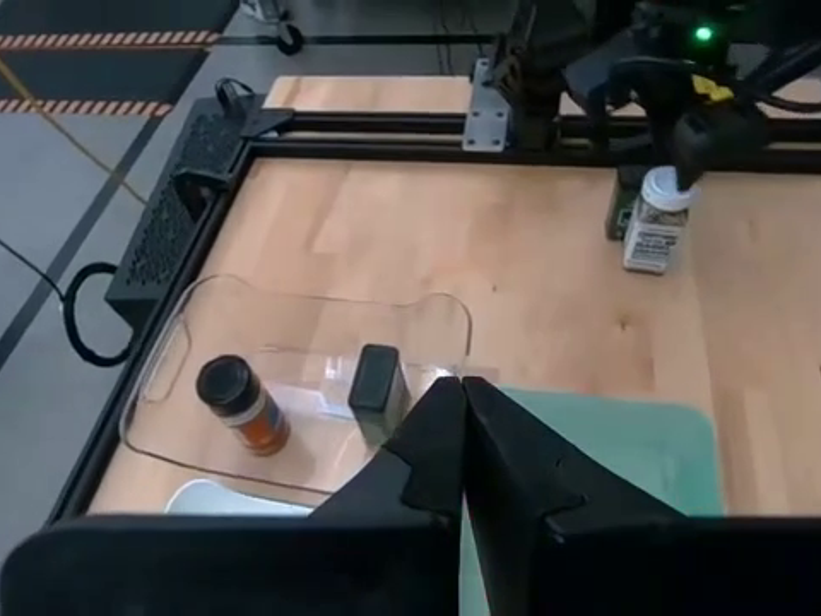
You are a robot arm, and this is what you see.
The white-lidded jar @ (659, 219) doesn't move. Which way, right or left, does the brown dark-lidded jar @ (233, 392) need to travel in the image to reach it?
right
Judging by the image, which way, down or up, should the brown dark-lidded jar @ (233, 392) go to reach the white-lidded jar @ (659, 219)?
up
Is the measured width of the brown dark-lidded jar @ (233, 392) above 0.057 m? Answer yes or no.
no
